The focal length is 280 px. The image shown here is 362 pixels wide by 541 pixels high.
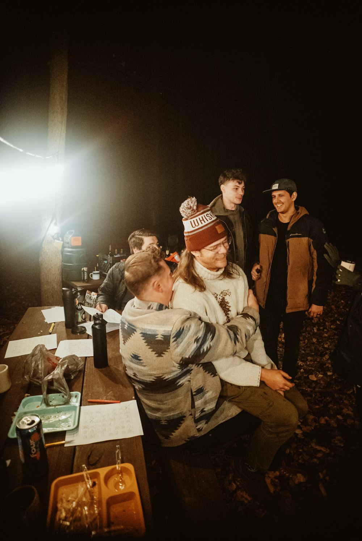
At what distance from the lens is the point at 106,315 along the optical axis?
311cm

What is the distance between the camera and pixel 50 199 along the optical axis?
4930 millimetres

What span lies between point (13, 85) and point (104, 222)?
14.6ft

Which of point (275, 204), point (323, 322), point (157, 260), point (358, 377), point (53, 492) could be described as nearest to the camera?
point (53, 492)

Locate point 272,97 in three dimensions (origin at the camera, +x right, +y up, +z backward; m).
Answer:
(3.32, 6.28, -10.03)

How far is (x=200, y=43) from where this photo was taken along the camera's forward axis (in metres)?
7.17

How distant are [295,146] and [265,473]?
13600mm

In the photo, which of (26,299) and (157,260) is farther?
(26,299)

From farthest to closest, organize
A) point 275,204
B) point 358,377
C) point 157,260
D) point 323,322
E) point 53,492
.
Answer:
point 323,322, point 275,204, point 358,377, point 157,260, point 53,492

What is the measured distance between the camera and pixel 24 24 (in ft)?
20.2

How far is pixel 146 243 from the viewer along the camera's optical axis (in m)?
3.47

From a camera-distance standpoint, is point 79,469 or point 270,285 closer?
point 79,469

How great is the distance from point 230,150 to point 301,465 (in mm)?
8721

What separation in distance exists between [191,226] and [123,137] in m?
5.55

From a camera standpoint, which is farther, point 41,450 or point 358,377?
point 358,377

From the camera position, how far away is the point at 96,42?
5727 mm

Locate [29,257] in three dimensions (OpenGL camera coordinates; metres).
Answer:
(-4.98, 0.42, -9.08)

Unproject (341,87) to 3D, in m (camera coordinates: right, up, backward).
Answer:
(7.47, 8.52, -12.83)

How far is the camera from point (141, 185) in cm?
734

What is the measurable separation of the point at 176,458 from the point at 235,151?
9.27 m

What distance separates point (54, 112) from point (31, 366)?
4311 mm

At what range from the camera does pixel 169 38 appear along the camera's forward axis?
6809 millimetres

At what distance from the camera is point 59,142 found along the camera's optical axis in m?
4.59
